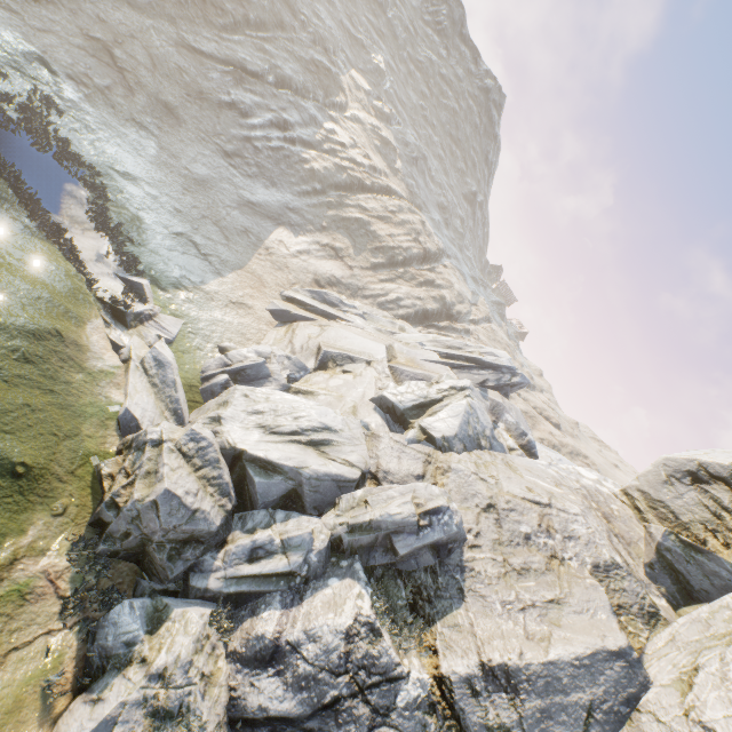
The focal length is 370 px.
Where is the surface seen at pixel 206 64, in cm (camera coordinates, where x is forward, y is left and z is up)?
(2844, 1240, 2342)

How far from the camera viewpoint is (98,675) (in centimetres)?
755

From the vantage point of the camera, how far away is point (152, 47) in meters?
25.0

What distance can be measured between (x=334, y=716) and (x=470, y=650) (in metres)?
3.65

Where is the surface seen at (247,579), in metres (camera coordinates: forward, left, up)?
(9.95, 3.22, -5.80)

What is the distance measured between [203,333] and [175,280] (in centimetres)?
325

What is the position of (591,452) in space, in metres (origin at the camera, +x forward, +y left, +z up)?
(44.75, -27.62, -10.56)

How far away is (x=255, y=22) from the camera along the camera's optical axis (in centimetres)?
3475

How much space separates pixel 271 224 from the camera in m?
28.3

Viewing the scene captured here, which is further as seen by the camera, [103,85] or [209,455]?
[103,85]

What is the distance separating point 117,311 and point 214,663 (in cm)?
1235

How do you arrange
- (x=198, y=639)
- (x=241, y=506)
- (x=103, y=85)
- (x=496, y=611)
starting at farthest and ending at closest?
(x=103, y=85) > (x=241, y=506) > (x=496, y=611) > (x=198, y=639)

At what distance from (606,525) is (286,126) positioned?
3772 centimetres

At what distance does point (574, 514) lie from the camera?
13742mm

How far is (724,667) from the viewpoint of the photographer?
863 centimetres

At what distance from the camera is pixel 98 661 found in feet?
25.1

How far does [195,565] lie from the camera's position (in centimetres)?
994

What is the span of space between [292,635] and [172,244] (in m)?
19.2

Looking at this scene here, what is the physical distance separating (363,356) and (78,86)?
20.9m

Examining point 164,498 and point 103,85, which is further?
point 103,85

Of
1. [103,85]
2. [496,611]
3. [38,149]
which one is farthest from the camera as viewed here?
[103,85]

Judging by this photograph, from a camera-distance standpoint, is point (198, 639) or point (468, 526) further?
point (468, 526)

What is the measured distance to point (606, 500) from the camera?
52.4ft
